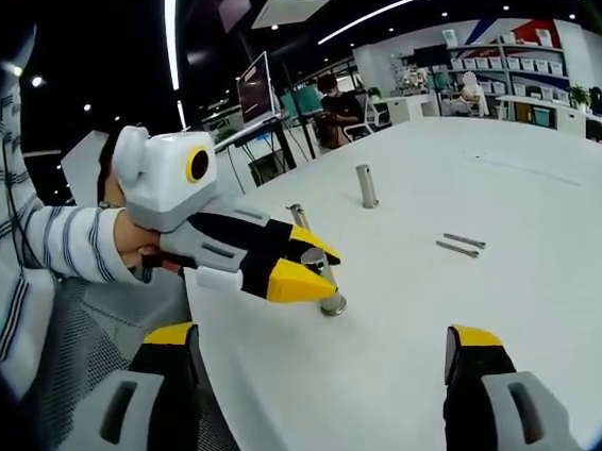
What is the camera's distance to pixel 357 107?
2.187 metres

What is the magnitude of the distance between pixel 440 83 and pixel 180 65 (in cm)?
450.2

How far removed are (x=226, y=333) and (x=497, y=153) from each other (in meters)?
0.614

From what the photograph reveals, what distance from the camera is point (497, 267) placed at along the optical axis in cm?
15.3

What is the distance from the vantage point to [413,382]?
11.2cm

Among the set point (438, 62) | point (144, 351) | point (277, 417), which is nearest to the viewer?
point (144, 351)

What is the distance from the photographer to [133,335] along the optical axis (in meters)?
0.187

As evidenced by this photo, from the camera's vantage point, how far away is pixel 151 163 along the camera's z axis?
0.419 feet

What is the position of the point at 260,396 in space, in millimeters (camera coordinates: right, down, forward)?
(-34, 135, 139)

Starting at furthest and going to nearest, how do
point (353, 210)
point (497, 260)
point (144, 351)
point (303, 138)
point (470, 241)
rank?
point (303, 138) → point (353, 210) → point (470, 241) → point (497, 260) → point (144, 351)

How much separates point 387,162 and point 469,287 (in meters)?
0.393

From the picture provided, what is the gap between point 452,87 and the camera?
339.0 centimetres

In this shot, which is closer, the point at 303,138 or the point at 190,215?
the point at 190,215

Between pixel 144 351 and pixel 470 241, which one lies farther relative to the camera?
pixel 470 241

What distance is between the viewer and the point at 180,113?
164.05 inches

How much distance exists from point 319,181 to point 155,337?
0.474 m

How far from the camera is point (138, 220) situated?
143 mm

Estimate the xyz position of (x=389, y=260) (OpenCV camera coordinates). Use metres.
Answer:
(0.094, 0.037, 0.225)

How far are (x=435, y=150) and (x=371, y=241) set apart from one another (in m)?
0.385

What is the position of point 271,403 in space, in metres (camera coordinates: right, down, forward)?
(-0.024, 0.136, 0.132)

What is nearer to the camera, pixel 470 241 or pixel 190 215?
pixel 190 215

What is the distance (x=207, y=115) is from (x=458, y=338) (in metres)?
5.618

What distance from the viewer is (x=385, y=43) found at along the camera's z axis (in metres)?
4.040
